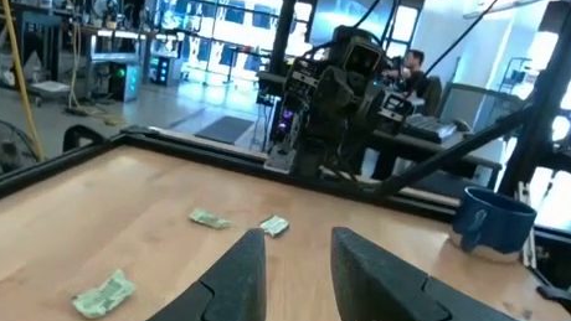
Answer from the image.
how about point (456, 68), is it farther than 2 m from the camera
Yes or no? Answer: yes
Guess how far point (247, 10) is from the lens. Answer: Around 4.52 m.
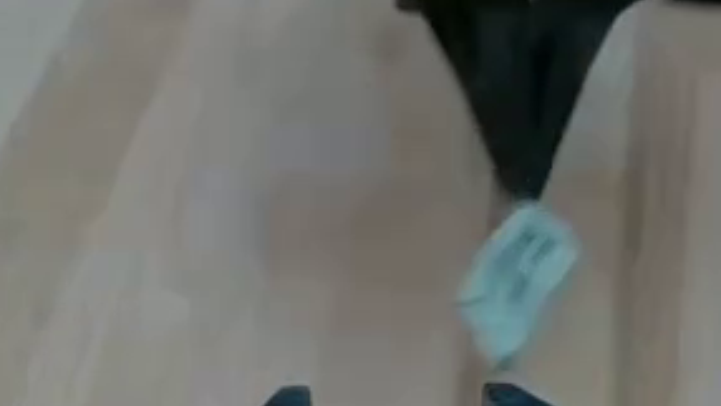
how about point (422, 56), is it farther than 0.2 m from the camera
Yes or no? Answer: yes
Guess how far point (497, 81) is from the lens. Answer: Around 0.24 m.
